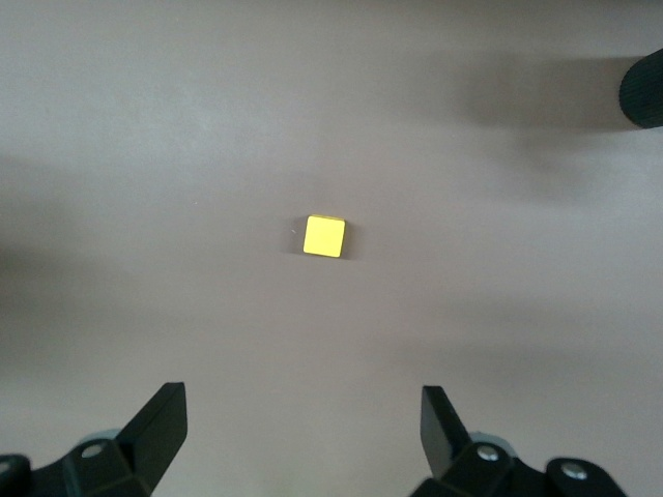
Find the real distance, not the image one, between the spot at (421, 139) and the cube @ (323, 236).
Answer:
7.7 in
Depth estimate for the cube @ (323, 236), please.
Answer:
21.2 in
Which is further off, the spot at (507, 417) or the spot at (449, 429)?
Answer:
the spot at (507, 417)
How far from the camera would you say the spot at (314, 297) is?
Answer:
23.8 in
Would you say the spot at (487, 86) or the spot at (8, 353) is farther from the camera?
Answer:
the spot at (8, 353)
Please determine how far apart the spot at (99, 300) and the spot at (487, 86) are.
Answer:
25.8 in
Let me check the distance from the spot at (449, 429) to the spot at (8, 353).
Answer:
30.3 in
